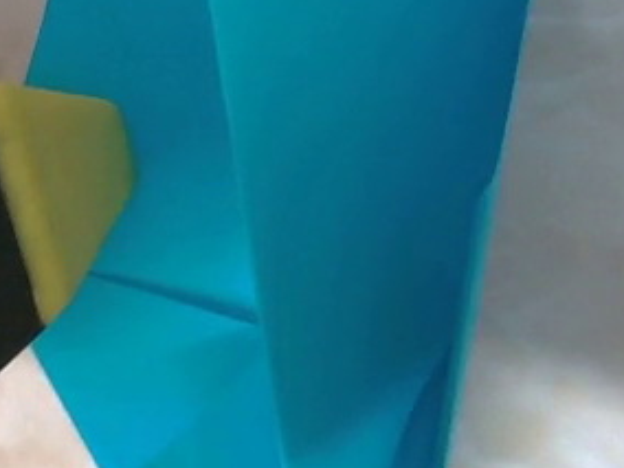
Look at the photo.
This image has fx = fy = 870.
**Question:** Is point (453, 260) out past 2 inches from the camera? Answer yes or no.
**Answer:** Yes.

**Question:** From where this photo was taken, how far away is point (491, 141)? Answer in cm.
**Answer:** 14.1 centimeters.

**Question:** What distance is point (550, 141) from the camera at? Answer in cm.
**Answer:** 14.4 centimeters.

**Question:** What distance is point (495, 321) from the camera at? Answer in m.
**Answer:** 0.147 meters.

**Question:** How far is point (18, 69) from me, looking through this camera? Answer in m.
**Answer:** 0.178 meters.

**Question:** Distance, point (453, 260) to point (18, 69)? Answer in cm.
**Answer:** 10.1 centimeters.

